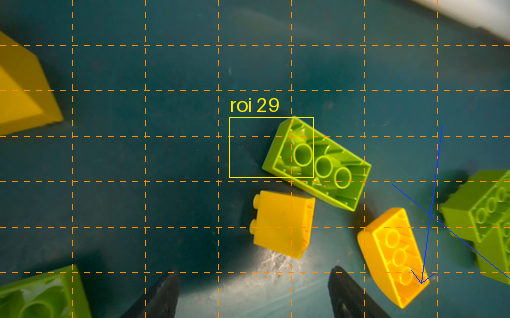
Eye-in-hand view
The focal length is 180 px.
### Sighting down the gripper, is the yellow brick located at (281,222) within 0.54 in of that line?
No.

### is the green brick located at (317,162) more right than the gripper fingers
Yes.

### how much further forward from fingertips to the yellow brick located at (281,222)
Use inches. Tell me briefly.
About 0.8 in.

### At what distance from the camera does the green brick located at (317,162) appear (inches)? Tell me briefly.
The green brick located at (317,162) sits about 4.6 in away.

